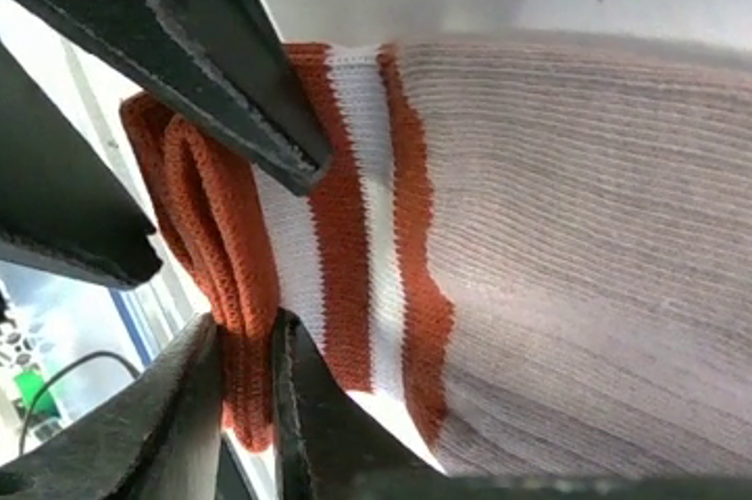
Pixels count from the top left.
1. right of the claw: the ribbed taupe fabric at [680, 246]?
yep
